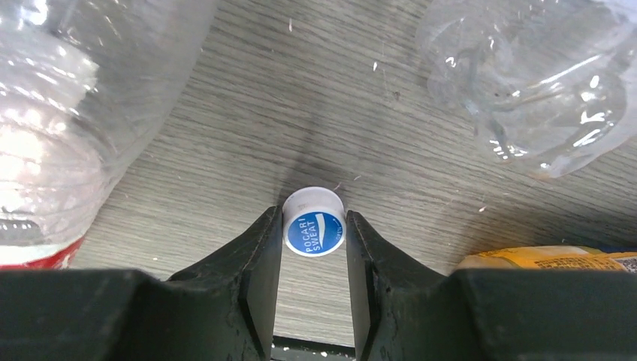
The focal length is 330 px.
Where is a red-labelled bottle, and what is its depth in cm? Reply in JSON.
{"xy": [45, 150], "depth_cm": 7.4}
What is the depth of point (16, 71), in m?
0.065
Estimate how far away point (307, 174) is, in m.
0.147
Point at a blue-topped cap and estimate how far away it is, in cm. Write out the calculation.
Position in the image: (314, 233)
Edges: (314, 186), (314, 256)
Apparent size = 256 − 186 = 70 px
True size ≈ 3.2 cm
Distance = focal length × true size / apparent size = 330 × 3.2 / 70 = 15.1 cm
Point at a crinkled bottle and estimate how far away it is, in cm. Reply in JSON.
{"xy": [526, 83], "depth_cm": 7.8}
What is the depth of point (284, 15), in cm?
11.3
